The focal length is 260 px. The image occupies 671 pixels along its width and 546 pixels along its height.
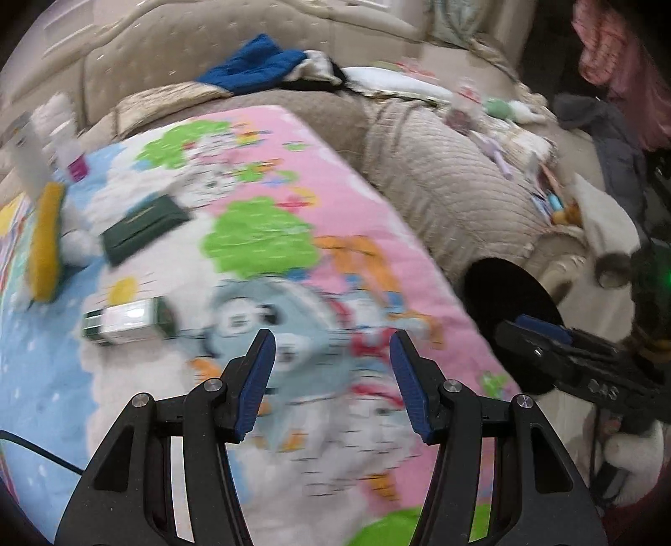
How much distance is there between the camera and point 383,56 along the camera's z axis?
1268 millimetres

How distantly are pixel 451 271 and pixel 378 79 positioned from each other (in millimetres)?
1054

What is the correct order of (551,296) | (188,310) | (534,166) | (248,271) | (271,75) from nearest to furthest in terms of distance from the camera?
(188,310) → (248,271) → (551,296) → (534,166) → (271,75)

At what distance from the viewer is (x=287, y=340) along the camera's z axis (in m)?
0.15

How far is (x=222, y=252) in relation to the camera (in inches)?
7.62

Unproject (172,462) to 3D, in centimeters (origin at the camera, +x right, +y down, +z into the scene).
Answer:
(-9.2, 10.8, 9.7)

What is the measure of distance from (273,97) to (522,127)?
45.89 inches

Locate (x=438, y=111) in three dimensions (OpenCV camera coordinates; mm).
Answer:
(555, -853, 1074)

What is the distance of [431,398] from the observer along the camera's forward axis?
7.2 centimetres

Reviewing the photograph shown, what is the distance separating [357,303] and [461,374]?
3.66 inches

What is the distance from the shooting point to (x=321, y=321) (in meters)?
0.17

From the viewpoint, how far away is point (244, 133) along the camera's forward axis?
324 millimetres

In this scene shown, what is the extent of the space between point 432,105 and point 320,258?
1.42m

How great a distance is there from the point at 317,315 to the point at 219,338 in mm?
68

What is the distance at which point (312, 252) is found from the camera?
0.21 meters

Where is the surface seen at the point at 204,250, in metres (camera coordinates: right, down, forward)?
(-0.104, -0.020, 0.193)

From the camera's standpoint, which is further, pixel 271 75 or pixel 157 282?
pixel 271 75

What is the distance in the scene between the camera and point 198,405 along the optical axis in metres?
0.06

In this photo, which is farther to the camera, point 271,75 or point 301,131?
point 271,75

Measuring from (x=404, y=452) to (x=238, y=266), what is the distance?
0.564 feet

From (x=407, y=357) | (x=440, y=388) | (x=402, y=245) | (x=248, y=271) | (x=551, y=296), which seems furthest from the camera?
(x=551, y=296)

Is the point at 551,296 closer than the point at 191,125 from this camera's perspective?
No

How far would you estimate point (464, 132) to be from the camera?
908 millimetres
